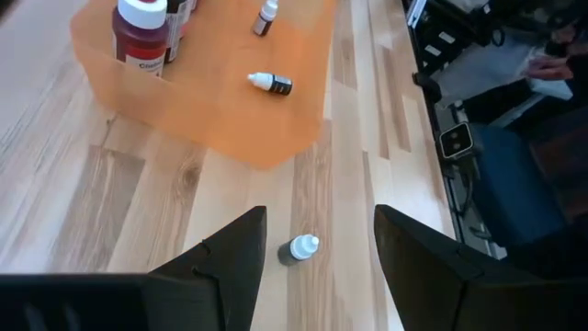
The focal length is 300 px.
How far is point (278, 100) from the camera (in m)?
0.336
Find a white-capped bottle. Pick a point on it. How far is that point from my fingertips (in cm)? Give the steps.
Where the fingertips would meet: pixel (323, 220), depth ≈ 11.0 cm
White-capped bottle: pixel (297, 251), depth ≈ 23.0 cm
Forward = object depth − fingertip depth = 23.0 − 11.0 = 12.0 cm
Right of the fingertips ≈ -0.9 cm
Down from the fingertips ≈ 4.5 cm
Total distance = √(forward² + right² + down²) = √(12.0² + (-0.9)² + 4.5²) = 12.8 cm
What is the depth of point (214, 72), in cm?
31.2
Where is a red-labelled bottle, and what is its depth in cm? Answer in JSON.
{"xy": [140, 24], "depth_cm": 18.5}
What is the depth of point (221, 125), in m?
0.233
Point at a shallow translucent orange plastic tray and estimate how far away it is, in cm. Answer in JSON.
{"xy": [203, 104], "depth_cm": 21.4}
